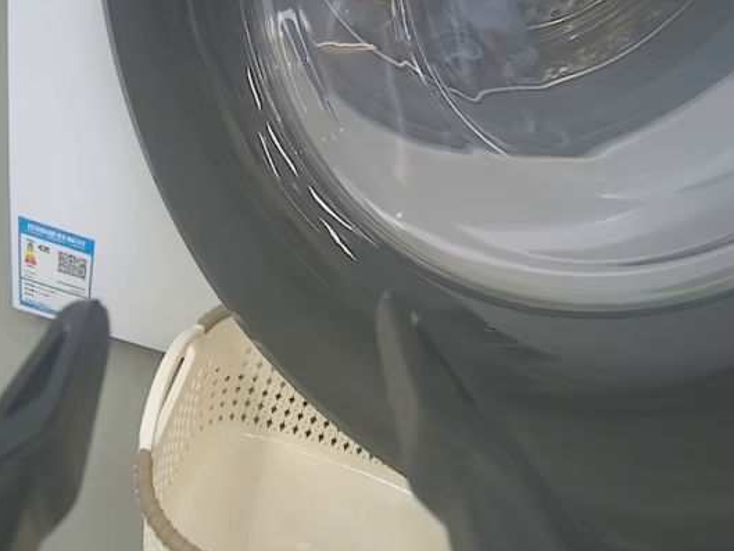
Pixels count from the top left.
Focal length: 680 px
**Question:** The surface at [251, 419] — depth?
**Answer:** The camera is 60.3 cm from the surface at [251, 419].

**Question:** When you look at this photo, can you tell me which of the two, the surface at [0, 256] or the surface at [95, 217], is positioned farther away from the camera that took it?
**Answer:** The surface at [0, 256] is farther.

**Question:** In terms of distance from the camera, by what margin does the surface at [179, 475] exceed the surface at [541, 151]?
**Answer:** by 7.7 cm

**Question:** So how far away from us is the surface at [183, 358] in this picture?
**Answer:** The camera is 48.9 cm from the surface at [183, 358].

